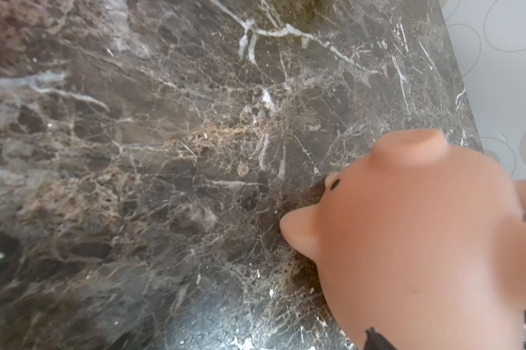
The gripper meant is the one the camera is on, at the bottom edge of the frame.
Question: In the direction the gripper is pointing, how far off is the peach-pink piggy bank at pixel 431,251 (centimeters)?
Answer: ~2.3cm

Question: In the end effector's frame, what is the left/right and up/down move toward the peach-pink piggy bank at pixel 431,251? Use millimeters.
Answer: 70mm to the right, 22mm up

